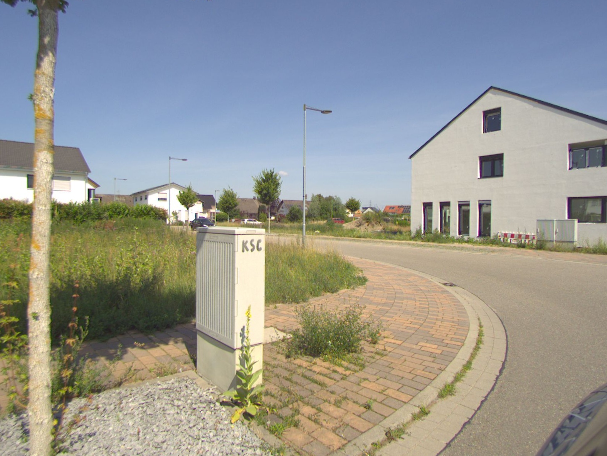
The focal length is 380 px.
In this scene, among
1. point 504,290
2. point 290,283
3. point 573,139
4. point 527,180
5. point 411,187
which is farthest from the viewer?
point 411,187

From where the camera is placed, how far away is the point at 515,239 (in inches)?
822

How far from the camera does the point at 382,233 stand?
30.1m

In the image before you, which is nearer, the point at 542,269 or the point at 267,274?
the point at 267,274

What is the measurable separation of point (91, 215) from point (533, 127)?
29940 millimetres

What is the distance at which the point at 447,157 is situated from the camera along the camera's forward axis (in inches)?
1089

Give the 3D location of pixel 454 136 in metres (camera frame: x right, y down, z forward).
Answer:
(10.32, -6.04, 27.19)

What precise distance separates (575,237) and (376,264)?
1079cm

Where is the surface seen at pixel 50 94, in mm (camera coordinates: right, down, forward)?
(-1466, -747, 2105)

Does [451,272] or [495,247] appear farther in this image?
[495,247]

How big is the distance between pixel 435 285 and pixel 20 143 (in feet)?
149

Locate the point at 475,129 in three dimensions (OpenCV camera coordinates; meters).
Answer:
(11.20, -6.22, 26.02)

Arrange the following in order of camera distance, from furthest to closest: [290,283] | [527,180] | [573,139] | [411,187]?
1. [411,187]
2. [527,180]
3. [573,139]
4. [290,283]

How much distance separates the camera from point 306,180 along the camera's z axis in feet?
55.6

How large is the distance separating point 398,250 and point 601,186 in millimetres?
11358

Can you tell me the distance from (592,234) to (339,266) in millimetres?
17799

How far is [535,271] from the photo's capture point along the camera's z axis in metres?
12.1

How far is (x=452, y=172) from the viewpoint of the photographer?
89.8ft

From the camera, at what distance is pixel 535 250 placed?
58.5 feet

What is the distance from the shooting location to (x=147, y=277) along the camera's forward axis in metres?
5.93

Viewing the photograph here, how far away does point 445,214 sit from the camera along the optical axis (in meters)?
28.8

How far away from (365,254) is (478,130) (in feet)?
46.1

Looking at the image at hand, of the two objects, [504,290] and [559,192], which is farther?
[559,192]
